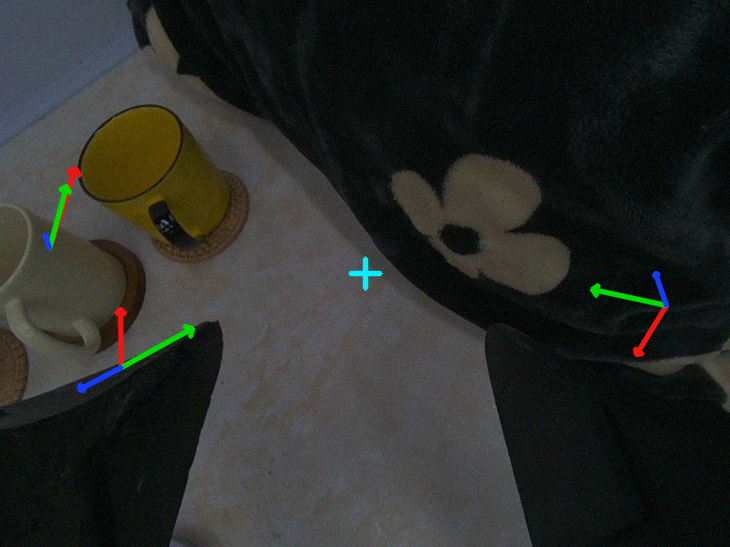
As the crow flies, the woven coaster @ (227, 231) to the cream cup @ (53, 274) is 13.3 cm.
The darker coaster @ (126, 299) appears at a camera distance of 38.6 cm.
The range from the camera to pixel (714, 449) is 5.5 cm.
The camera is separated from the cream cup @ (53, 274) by 32.0 cm.
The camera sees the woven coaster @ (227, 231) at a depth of 39.3 cm.
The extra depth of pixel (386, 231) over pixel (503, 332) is 15.6 cm.
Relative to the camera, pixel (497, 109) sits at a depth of 17.0 cm.
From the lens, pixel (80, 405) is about 8.1 cm away.
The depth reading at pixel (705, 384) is 25.1 cm.
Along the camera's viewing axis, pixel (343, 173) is 28.1 cm out.
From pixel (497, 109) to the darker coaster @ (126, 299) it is 34.7 cm.
